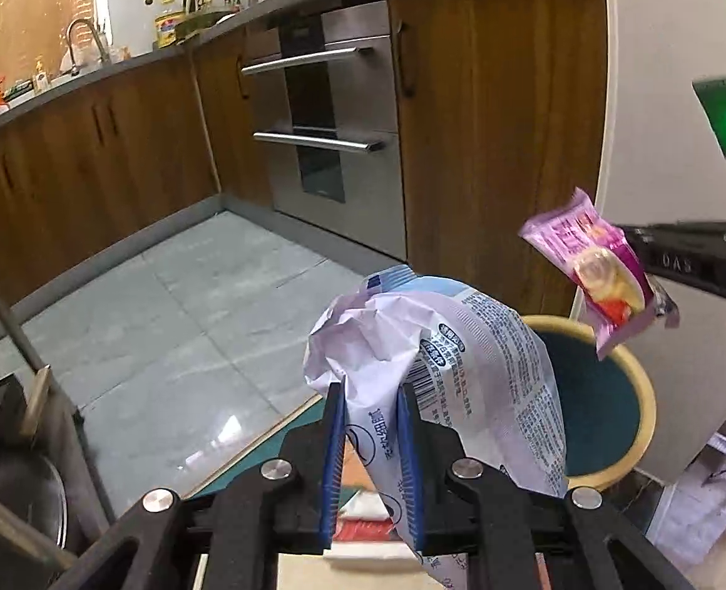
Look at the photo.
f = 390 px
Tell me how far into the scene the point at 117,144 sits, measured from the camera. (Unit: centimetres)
118.3 centimetres.
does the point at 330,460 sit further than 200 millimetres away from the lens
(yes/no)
No.
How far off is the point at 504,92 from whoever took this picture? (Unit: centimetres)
52.6 centimetres.
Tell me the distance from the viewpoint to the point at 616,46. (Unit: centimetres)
28.6 centimetres.
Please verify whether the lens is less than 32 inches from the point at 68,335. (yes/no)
No.
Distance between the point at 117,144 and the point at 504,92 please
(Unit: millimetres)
1363 millimetres.
